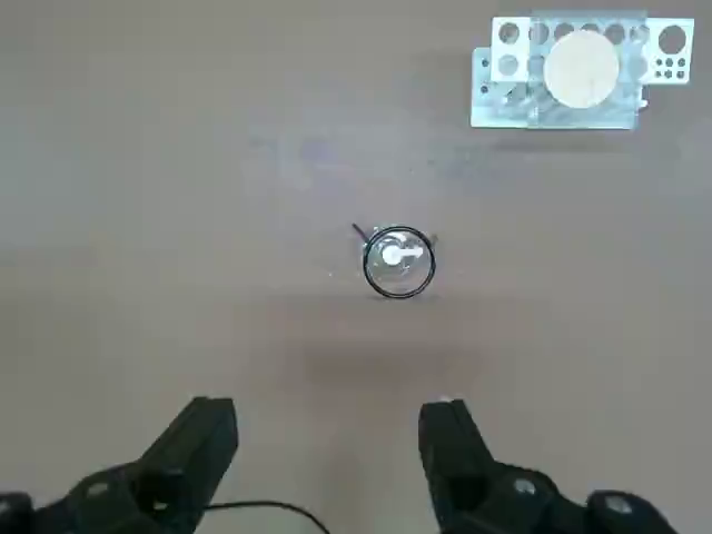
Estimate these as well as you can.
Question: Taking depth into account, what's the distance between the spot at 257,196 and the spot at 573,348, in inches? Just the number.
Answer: 19.7

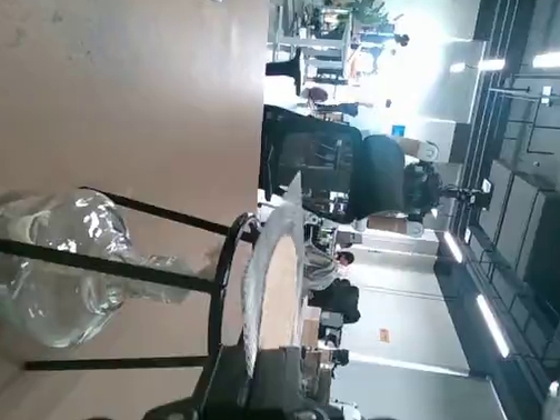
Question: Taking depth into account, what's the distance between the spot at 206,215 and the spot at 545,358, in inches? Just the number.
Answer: 202.3

